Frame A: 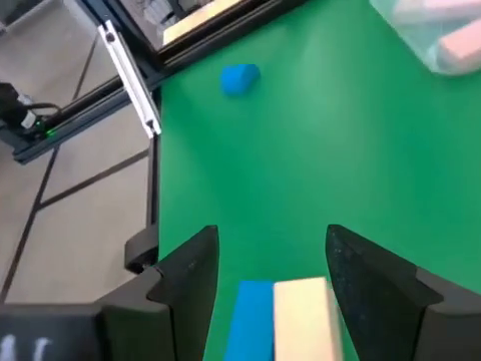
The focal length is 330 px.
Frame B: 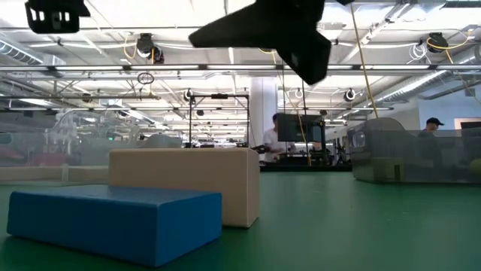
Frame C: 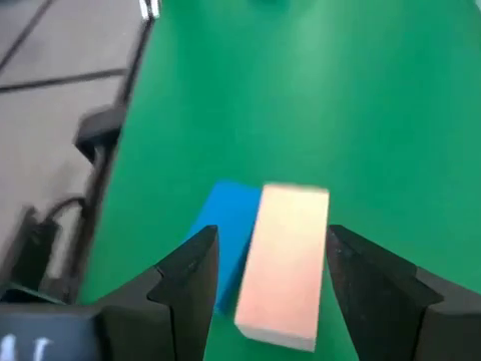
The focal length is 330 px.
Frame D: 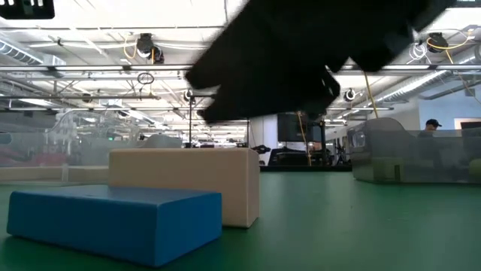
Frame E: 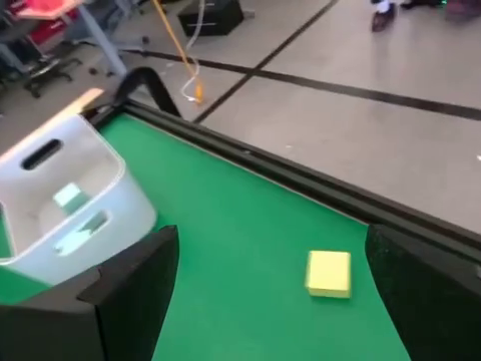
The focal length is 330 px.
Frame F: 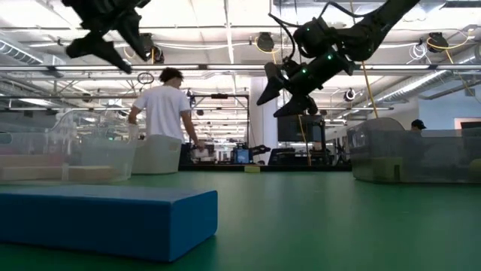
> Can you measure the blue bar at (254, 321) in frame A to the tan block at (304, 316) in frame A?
approximately 3.7 cm
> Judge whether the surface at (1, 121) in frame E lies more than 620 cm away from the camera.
no
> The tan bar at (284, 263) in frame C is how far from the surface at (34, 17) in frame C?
approximately 289.4 cm
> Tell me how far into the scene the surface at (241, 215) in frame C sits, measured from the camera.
approximately 15.6 cm
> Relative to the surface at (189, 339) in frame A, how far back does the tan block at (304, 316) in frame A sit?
approximately 9.5 cm
